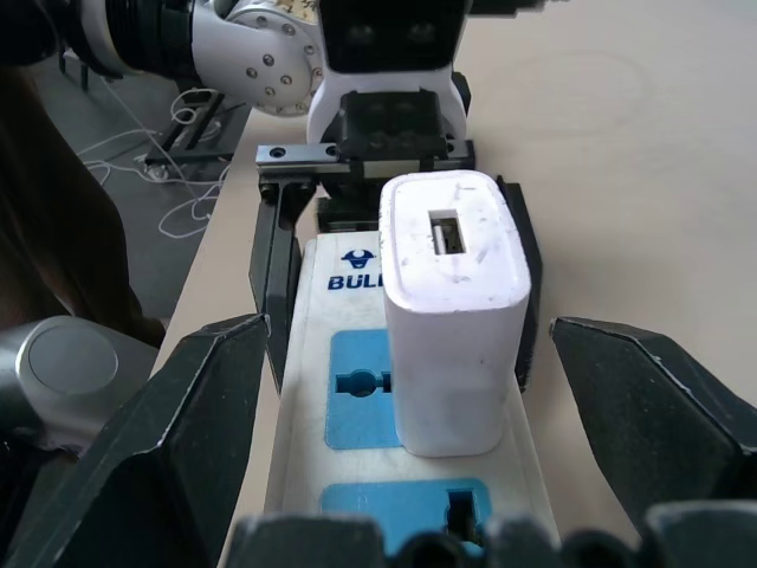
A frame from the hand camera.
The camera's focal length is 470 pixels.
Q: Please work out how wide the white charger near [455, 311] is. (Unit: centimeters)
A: 2.4 cm
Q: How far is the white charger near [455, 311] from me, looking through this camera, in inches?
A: 3.0 in
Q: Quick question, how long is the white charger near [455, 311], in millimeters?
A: 59 mm
